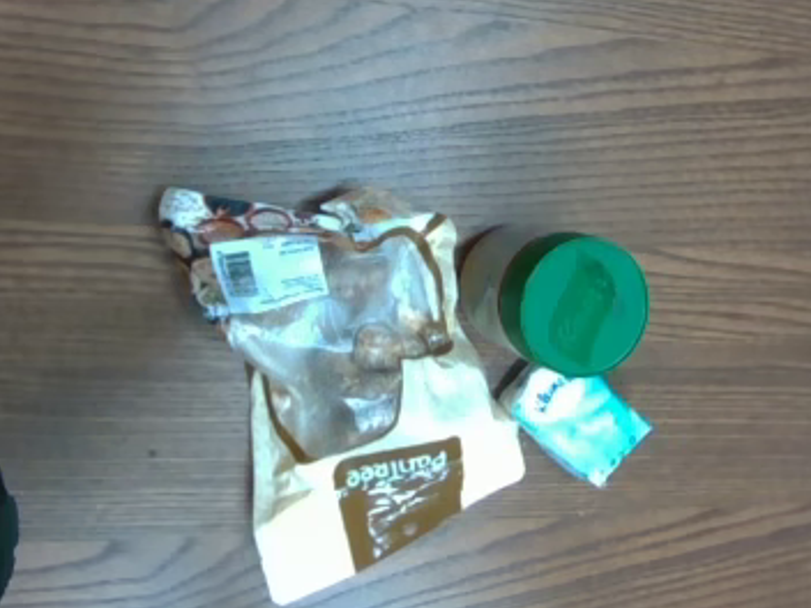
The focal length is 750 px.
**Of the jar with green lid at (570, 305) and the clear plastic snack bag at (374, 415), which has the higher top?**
It's the jar with green lid.

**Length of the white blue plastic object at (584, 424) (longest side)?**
I'd guess 3.0 in.

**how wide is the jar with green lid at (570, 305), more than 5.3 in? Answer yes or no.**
no

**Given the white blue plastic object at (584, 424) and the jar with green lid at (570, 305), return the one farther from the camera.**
The more distant is the white blue plastic object.

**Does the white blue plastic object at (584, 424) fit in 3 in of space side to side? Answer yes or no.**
yes

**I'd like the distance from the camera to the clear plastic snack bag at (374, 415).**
Its depth is about 14.4 in.

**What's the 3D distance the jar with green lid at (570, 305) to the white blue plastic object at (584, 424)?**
Just about 3.9 in.

